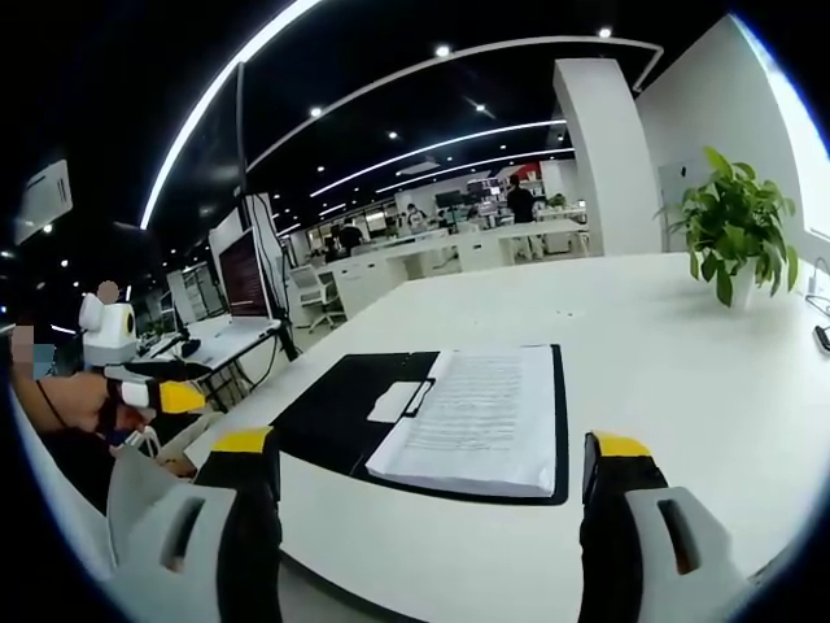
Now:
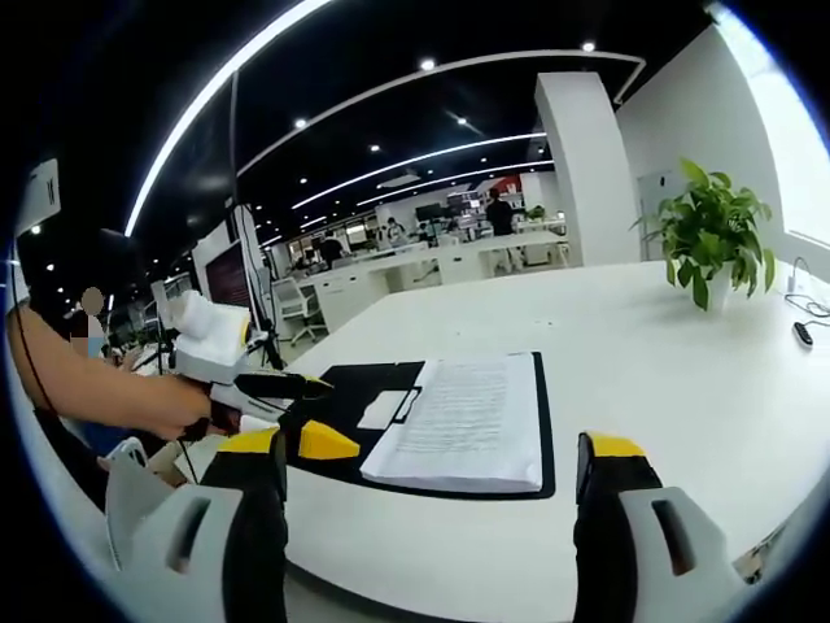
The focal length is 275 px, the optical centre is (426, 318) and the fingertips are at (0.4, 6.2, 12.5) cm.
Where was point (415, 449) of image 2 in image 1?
[424, 446]
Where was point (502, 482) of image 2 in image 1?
[513, 485]
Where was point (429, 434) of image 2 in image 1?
[440, 430]
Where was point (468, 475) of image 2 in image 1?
[478, 477]
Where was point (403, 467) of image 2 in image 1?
[411, 465]
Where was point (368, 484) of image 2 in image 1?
[375, 481]
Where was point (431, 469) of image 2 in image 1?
[439, 468]
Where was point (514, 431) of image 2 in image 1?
[528, 430]
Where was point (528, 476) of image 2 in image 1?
[540, 481]
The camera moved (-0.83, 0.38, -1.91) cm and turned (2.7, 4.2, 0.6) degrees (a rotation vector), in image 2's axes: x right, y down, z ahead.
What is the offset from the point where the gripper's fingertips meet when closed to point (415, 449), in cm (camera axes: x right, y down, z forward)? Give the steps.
Match in image 1: (424, 446)
Lens distortion: too large to triangulate
Depth ≈ 32.0 cm
Right of the camera ≈ -1.4 cm
Down from the camera ≈ 16.7 cm
From the fingertips = (right, down, depth) − fingertips = (-1.4, 16.7, 32.0) − (0.4, 6.2, 12.5) = (-1.8, 10.5, 19.5) cm
Would closing now pinch that exact spot? no
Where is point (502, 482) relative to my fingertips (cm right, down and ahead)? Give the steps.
Match in image 1: (513, 485)
Lens distortion: too large to triangulate
Depth ≈ 24.0 cm
Right of the camera ≈ 7.9 cm
Down from the camera ≈ 17.0 cm
From the fingertips = (right, down, depth) − fingertips = (7.9, 17.0, 24.0) − (0.4, 6.2, 12.5) = (7.5, 10.8, 11.5) cm
Would closing now pinch that exact spot? no
